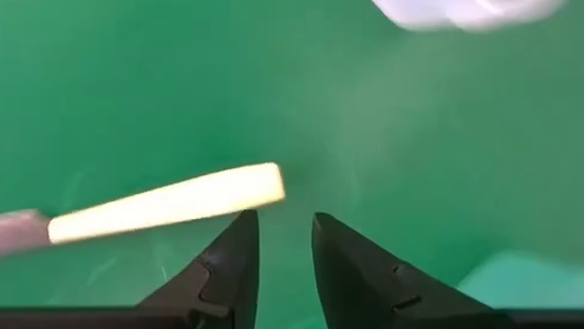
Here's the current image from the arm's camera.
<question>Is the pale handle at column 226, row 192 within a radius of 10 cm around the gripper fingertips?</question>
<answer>Yes.</answer>
